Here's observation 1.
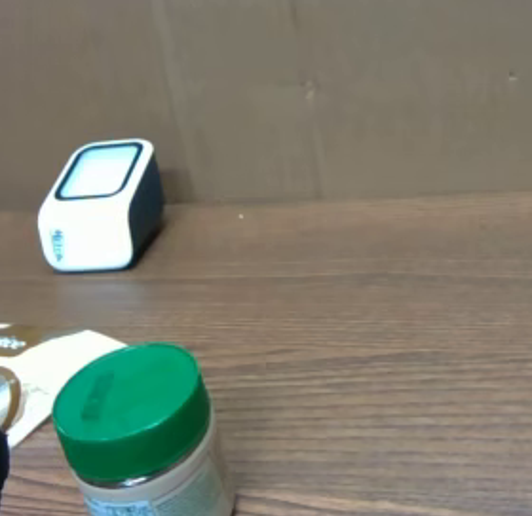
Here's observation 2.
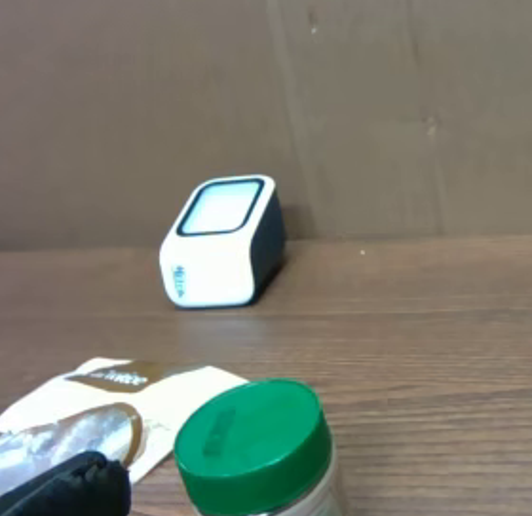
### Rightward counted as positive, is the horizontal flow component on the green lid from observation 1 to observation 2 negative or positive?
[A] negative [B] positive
B

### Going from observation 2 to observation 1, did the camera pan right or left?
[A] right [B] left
A

